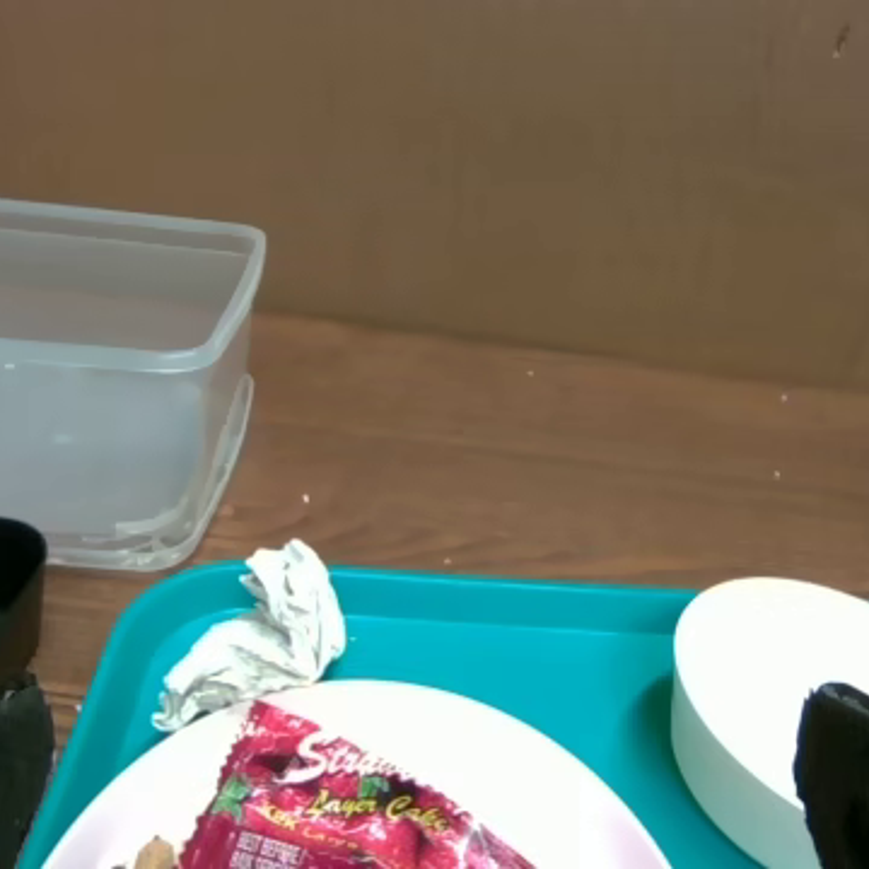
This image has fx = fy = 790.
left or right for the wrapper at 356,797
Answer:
left
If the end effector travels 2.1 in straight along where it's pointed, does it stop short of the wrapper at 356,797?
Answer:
yes
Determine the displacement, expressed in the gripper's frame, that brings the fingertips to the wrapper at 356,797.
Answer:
left by 0.7 in, down by 4.1 in, forward by 2.9 in
